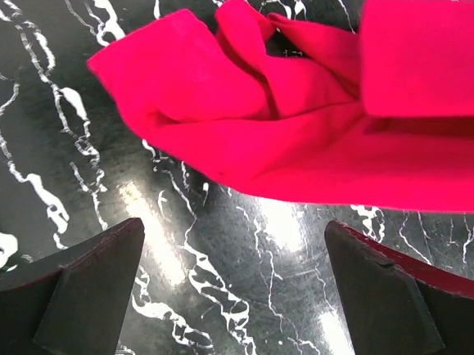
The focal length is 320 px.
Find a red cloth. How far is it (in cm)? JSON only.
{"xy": [274, 127], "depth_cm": 23.2}
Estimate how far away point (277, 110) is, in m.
0.240
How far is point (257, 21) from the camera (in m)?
0.229
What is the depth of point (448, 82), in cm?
16.4
